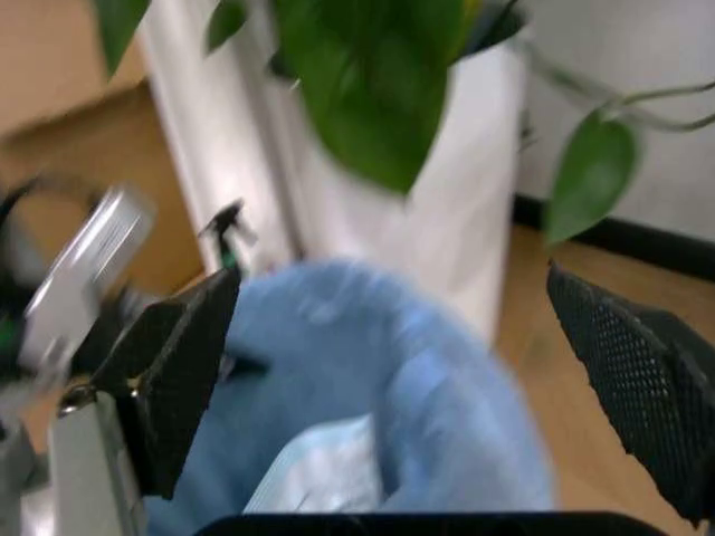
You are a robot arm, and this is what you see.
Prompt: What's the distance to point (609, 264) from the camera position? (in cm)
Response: 74.1 cm.

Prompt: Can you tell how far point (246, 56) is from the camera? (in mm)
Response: 666 mm.

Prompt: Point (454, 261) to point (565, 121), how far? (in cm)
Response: 45.0 cm.

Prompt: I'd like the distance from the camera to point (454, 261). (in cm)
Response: 50.0 cm.

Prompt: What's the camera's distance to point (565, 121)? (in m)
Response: 0.747 m.

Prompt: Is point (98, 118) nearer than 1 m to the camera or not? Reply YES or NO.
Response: YES.

